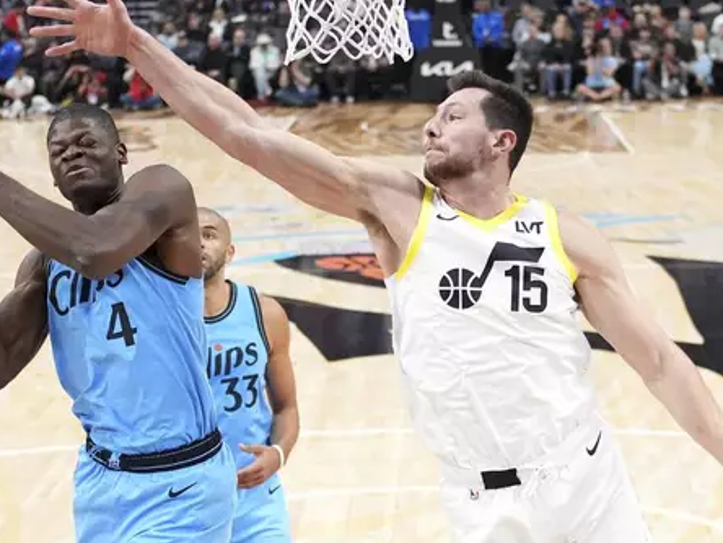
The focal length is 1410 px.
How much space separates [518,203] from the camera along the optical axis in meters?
4.05

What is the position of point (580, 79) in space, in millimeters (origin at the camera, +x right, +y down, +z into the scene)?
(3692, -3240, 23858)

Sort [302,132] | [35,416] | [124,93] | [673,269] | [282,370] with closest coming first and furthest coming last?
[282,370] < [35,416] < [673,269] < [302,132] < [124,93]

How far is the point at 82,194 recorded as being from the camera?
12.5 feet

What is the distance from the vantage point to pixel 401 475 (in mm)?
7657

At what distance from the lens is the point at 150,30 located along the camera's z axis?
80.2 ft

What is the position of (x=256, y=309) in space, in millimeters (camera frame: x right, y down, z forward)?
(-389, 139, 5212)

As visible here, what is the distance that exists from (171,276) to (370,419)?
15.6 feet

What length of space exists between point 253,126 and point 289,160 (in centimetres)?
16

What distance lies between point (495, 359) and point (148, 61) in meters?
1.27

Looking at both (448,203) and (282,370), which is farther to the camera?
(282,370)

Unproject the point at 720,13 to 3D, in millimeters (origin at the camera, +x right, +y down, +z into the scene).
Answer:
(6136, -4398, 24235)

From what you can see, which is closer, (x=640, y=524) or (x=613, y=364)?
(x=640, y=524)

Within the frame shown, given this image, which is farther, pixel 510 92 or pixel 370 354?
pixel 370 354

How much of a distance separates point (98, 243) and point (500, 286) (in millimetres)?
1093

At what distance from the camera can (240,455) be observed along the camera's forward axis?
5110 mm

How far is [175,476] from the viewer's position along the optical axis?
3891 millimetres

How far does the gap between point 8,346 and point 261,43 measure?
19.6 m

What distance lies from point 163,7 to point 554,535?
21493mm

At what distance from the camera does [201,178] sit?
16.3 metres

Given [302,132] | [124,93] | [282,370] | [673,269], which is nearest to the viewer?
[282,370]

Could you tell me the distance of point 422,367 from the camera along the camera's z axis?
3.86m

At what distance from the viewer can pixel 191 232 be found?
3.89 metres
